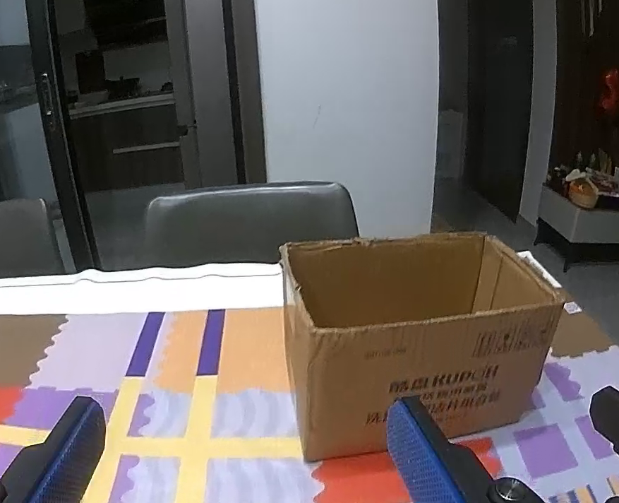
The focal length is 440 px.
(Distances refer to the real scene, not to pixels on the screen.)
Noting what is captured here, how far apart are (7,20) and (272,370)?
161.5cm

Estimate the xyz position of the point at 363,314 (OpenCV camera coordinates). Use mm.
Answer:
(61, 69, 476)

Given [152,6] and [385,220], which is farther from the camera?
[152,6]

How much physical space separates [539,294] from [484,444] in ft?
0.513

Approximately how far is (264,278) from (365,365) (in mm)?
383

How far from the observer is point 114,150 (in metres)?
3.192

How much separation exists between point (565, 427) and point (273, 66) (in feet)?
4.094

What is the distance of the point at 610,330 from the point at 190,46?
2.206m

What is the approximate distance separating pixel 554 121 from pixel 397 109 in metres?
1.483

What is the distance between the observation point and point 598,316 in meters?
1.820

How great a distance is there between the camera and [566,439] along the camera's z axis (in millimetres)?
377

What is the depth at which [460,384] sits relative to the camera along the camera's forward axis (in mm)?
348

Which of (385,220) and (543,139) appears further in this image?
(543,139)

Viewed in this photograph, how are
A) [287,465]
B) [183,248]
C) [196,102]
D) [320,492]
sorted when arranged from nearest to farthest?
[320,492] < [287,465] < [183,248] < [196,102]

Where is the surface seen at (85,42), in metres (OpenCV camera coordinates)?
(-1.806, -1.823, 3.006)

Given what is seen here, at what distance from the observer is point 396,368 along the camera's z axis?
0.326 meters

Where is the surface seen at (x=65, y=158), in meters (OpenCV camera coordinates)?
(-0.890, -0.365, 1.411)

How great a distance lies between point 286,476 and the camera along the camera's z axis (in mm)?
355

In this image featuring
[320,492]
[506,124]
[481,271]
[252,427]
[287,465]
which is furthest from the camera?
[506,124]

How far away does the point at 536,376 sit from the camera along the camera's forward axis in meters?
0.368

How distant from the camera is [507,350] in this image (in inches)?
13.41

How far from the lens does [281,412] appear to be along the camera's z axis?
428 mm

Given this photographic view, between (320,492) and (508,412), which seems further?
(508,412)
